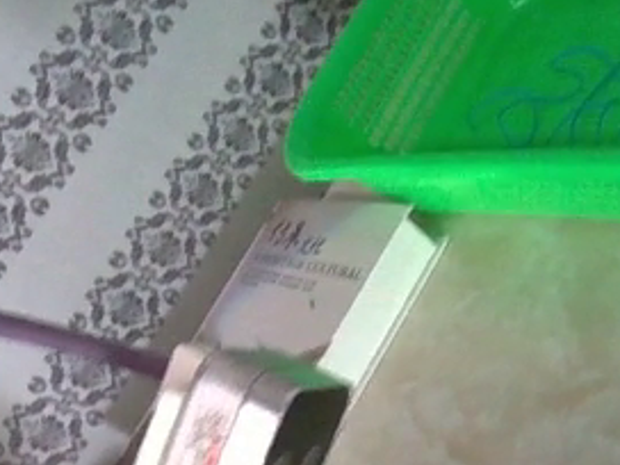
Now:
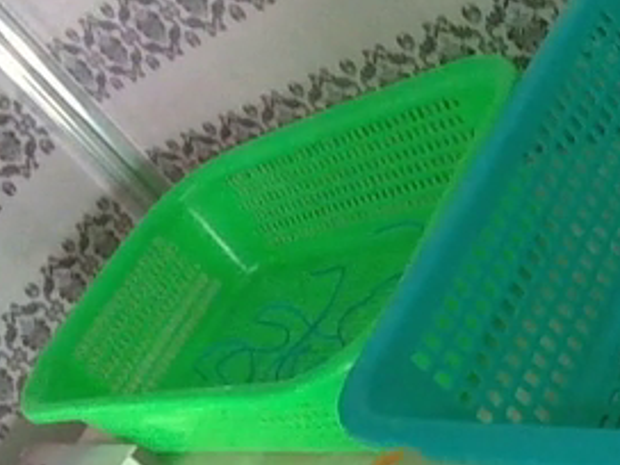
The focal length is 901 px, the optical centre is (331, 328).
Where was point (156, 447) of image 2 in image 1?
[430, 208]
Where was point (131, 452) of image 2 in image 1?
[406, 213]
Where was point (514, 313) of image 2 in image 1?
out of view
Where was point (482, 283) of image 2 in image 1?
out of view
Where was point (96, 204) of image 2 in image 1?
out of view
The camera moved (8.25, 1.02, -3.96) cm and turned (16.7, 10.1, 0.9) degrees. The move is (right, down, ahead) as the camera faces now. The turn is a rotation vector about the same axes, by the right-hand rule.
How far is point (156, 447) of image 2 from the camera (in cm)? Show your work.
Match in image 1: (430, 208)
Lens distortion: small
Without the rotation = (430, 208) rotated by (-16.7, -10.1, -0.9) degrees = (270, 473)
Shift in x = 270 - 156 = 114 px
Pixels from centre = 270 - 331 = -61 px
Depth = (focal length * move right - pixels from centre * move ahead) / shift = (901 * 8.25 - (-61) * (-3.96)) / 114 = (7433.25 - 241.56) / 114 = 7191.69 / 114 = 63.1 cm
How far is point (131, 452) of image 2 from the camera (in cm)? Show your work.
Match in image 1: (406, 213)
Lens distortion: small
Without the rotation = (406, 213) rotated by (-16.7, -10.1, -0.9) degrees = (246, 478)
Shift in x = 246 - 131 = 115 px
Pixels from centre = 246 - 331 = -85 px
Depth = (focal length * move right - pixels from centre * move ahead) / shift = (901 * 8.25 - (-85) * (-3.96)) / 115 = (7433.25 - 336.6) / 115 = 7096.65 / 115 = 61.7 cm
